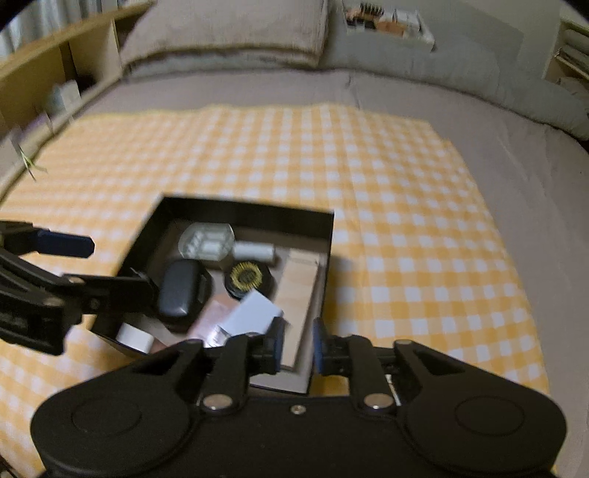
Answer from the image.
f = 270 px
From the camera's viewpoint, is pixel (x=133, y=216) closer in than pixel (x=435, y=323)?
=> No.
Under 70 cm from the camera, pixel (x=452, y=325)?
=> Yes.
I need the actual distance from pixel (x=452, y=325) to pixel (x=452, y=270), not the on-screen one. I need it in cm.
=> 7.8
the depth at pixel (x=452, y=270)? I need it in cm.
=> 31.1
